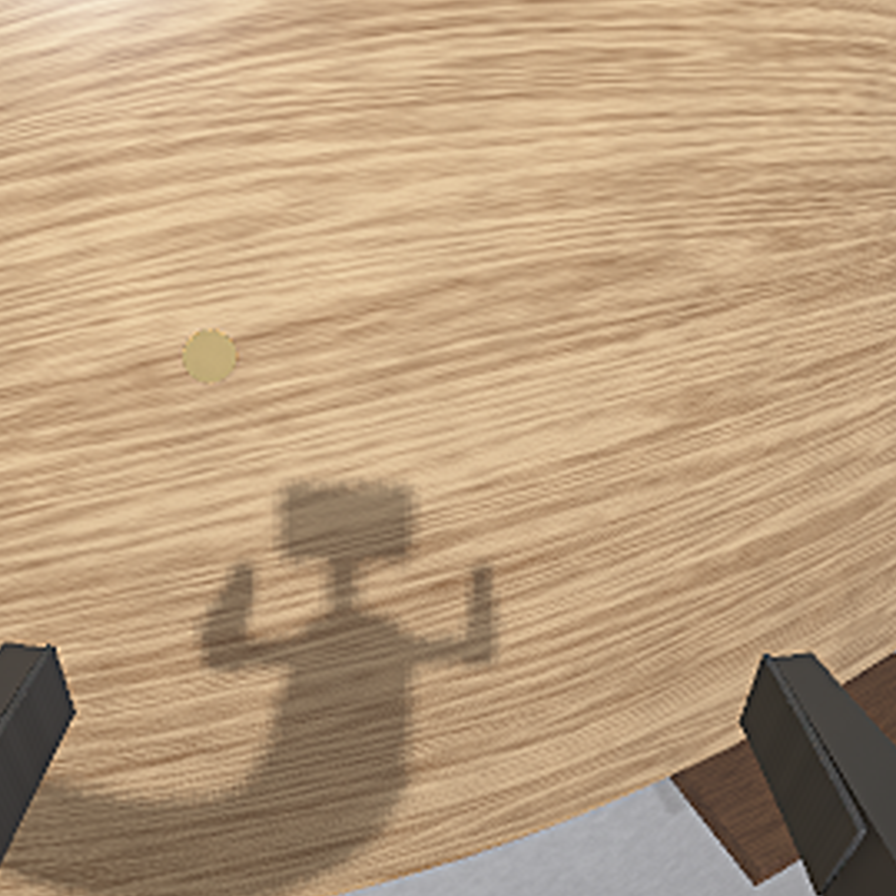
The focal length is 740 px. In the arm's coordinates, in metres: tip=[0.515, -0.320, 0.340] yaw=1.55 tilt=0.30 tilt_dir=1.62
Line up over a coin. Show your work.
Coin: at (210, 356)
Spot straight below the gripper: (247, 309)
Error right in the picture ≈ -0.018 m
Error up in the picture ≈ -0.019 m
Picture right, in the arm's axes = (cos(yaw), sin(yaw)) = (cos(1.55), sin(1.55)) = (0.021, 1.000)
Picture up, in the arm's axes = (-sin(yaw), cos(yaw)) = (-1.000, 0.021)
Move = error right * picture right + error up * picture up = -0.018 * (0.021, 1.000) + (-0.019) * (-1.000, 0.021) = (0.019, -0.018) m
New position = tip + move = (0.515, -0.320) + (0.019, -0.018) = (0.534, -0.338) m
Length of the move = sqrt(0.019^2 + (-0.018)^2) = 0.026 m
Lined up before moving (within 0.02 m)? 0.026 >= 0.02, so no
